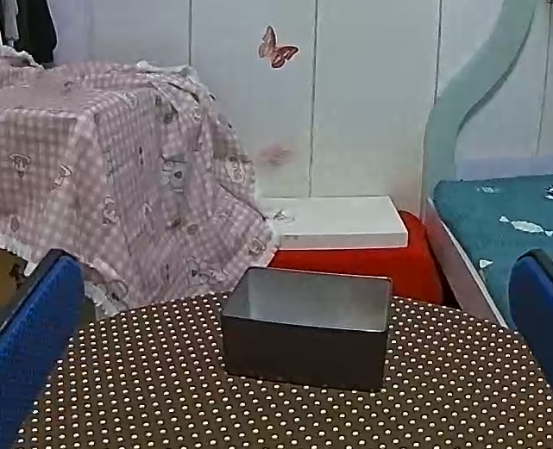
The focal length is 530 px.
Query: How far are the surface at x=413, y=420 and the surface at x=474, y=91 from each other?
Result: About 1.423 m, straight-line.
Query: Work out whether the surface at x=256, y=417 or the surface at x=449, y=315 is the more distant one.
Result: Farther: the surface at x=449, y=315
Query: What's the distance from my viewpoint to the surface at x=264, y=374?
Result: 0.473 m, roughly.
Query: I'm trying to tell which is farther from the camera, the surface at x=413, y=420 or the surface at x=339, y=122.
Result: The surface at x=339, y=122 is the farther one.
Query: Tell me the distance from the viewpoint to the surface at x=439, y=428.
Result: The camera is 0.404 m from the surface at x=439, y=428.
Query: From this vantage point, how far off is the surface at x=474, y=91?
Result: It's about 1.603 m away.
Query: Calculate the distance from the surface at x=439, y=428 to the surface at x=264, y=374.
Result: About 0.161 m.
